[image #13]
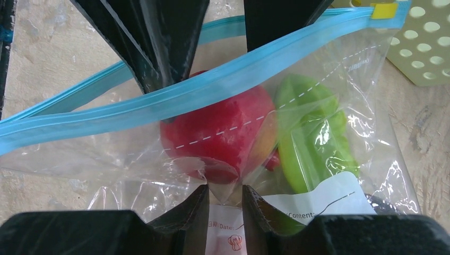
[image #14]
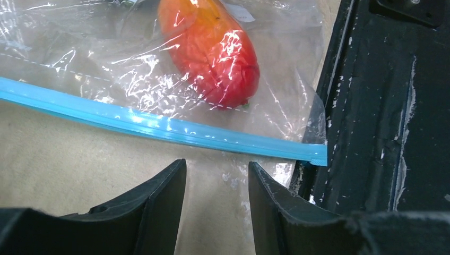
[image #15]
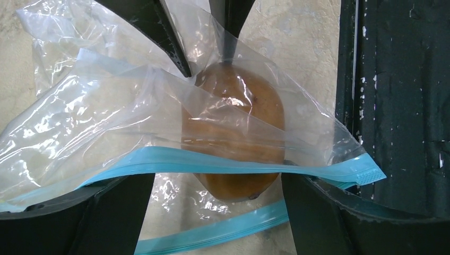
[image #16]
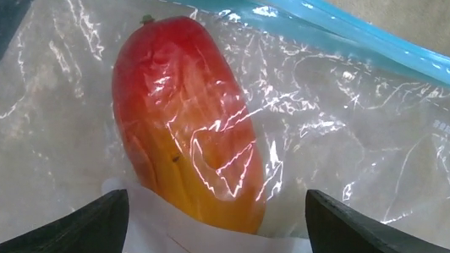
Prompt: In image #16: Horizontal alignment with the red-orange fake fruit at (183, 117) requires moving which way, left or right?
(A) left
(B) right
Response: (A) left

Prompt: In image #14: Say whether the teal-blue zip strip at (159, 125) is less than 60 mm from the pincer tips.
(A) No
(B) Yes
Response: (B) Yes

